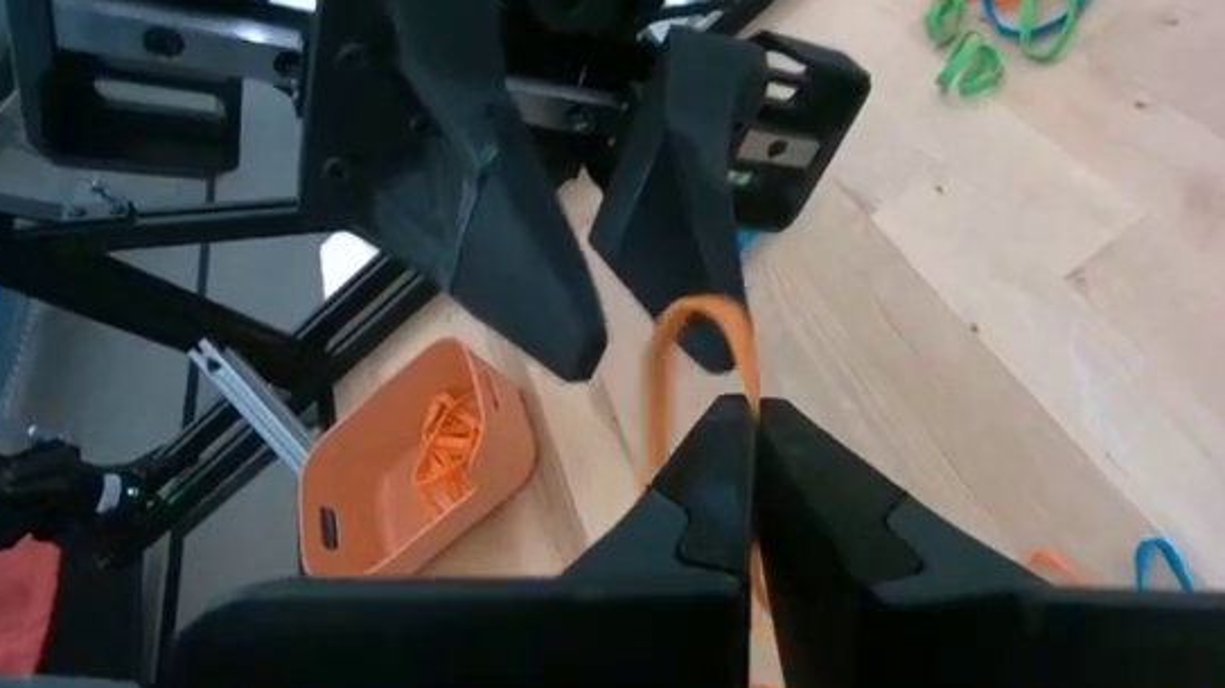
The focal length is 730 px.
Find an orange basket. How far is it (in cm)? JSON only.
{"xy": [420, 463], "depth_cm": 49.2}
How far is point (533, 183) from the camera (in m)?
0.12
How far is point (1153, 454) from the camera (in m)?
0.29
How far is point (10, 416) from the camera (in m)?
2.97
